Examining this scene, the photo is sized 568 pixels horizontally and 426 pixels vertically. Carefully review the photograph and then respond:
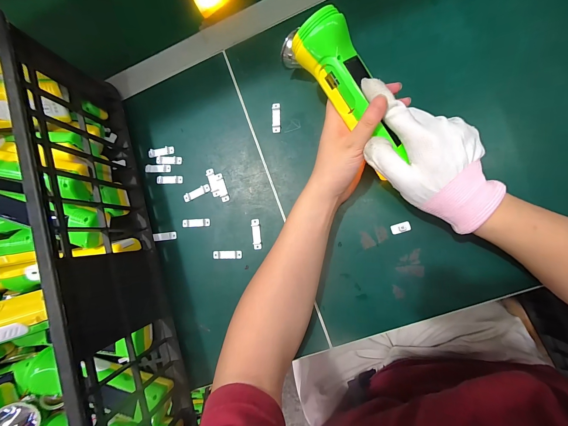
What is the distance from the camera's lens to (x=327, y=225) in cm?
27.0

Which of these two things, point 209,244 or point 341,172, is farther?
point 209,244

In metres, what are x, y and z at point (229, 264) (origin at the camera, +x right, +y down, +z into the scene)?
(-0.069, 0.064, 0.320)

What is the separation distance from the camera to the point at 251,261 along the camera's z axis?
314mm

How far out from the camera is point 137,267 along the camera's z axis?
12.09 inches

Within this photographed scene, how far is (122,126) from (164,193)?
0.365 feet

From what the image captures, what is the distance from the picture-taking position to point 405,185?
9.16 inches

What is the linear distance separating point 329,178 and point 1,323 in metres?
0.370

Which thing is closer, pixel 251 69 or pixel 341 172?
pixel 341 172

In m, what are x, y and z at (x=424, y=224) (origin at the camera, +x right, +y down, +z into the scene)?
(0.155, 0.013, 0.282)

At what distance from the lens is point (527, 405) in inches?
8.09

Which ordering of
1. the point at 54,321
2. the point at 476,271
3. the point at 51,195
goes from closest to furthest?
the point at 54,321, the point at 51,195, the point at 476,271

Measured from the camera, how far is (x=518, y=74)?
0.286m

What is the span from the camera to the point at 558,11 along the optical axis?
278 millimetres

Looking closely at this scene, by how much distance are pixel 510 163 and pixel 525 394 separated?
0.732ft

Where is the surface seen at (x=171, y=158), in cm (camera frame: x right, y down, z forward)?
(-15.0, -7.3, 34.1)

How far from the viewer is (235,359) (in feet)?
0.805

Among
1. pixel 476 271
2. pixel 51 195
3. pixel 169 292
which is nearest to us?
pixel 51 195

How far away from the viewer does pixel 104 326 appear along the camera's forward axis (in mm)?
239

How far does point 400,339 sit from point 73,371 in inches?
16.42

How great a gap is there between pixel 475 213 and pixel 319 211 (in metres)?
0.137

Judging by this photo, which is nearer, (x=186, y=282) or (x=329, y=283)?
(x=329, y=283)

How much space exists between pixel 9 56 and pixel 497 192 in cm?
44.9
